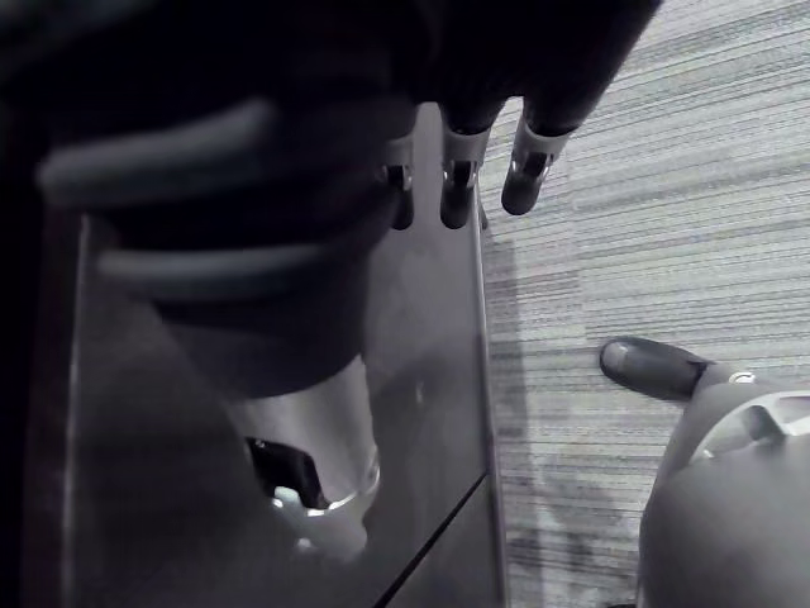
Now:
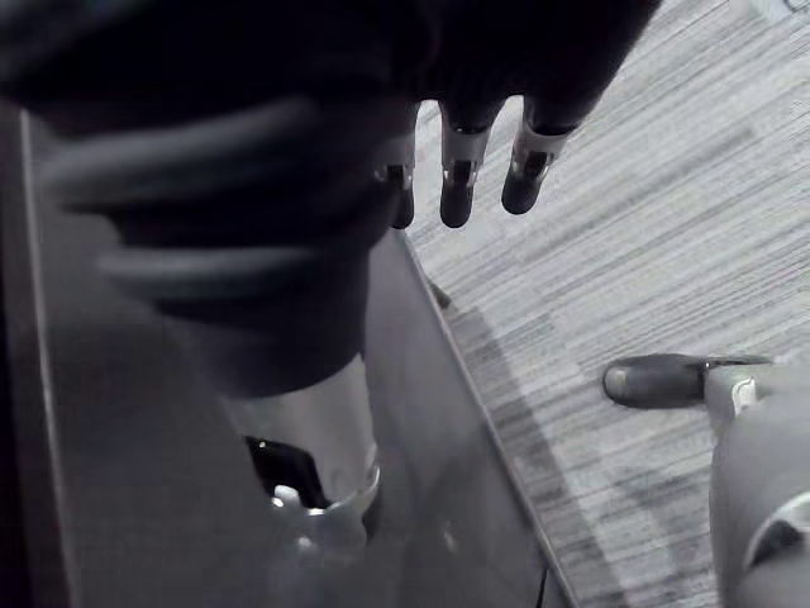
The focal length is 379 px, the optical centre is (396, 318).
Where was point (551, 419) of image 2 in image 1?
[537, 369]
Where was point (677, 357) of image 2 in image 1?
[683, 353]
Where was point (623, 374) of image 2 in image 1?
[624, 350]
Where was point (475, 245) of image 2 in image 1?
hidden
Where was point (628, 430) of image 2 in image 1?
[605, 401]
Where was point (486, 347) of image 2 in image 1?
[505, 283]
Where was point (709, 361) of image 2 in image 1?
[712, 366]
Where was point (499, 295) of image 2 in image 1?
[538, 237]
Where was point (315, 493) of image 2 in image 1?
on the gripper
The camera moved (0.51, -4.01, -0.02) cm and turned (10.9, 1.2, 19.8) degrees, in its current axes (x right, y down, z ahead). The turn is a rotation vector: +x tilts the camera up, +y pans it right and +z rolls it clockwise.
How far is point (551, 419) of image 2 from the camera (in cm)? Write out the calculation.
In image 1: (537, 369)
Lens distortion: small
With the camera's turn undone = (537, 369) rotated by (-10.9, -1.2, -19.8) degrees = (554, 391)
Shift in y = 391 - 419 = -28 px
Pixels from centre = 391 - 318 = 73 px
Depth = (focal length × move down - pixels from centre × move ahead) / shift = (379 × (-4.01) - 73 × (-0.02)) / (-28) = (-1519.79 - (-1.46)) / (-28) = -1518.33 / (-28) = 54.2 cm
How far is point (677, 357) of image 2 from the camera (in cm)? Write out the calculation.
In image 1: (683, 353)
Lens distortion: small
With the camera's turn undone = (683, 353) rotated by (-10.9, -1.2, -19.8) degrees = (681, 326)
Shift in y = 326 - 357 = -31 px
Pixels from centre = 326 - 318 = 8 px
Depth = (focal length × move down - pixels from centre × move ahead) / shift = (379 × (-4.01) - 8 × (-0.02)) / (-31) = (-1519.79 - (-0.16)) / (-31) = -1519.63 / (-31) = 49.0 cm
